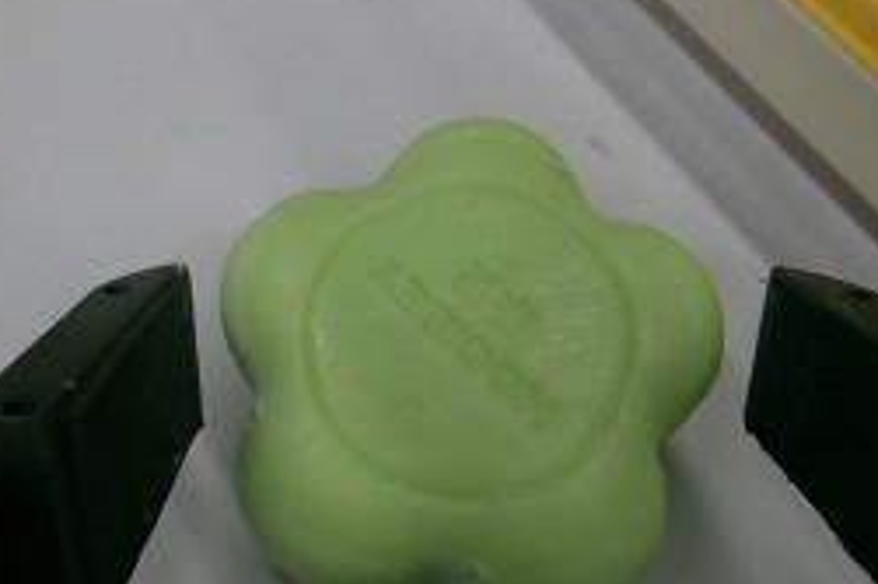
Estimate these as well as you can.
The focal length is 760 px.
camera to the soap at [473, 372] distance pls 8.7 cm.
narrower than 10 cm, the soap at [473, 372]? Yes.
